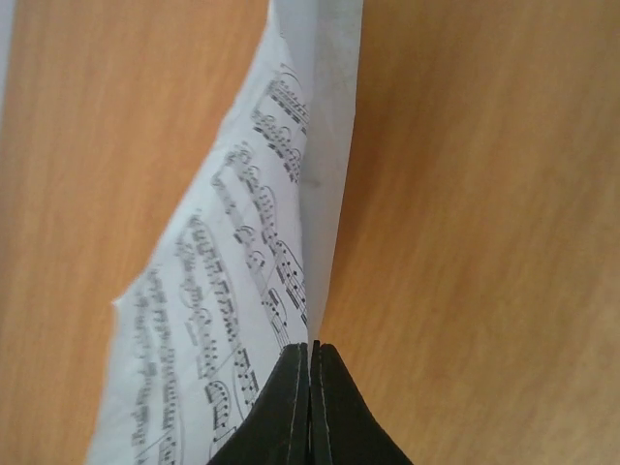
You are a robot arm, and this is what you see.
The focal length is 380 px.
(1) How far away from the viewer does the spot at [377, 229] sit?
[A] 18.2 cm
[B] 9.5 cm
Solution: [A]
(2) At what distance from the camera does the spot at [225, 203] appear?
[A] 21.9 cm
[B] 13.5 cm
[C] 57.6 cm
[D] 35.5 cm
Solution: [A]
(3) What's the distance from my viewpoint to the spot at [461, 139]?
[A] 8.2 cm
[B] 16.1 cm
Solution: [B]
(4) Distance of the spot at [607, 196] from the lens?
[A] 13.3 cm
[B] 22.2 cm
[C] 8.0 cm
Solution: [A]
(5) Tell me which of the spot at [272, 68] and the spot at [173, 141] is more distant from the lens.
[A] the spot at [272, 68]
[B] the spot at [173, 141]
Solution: [B]
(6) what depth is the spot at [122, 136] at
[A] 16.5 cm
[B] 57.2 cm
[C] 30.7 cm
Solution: [C]
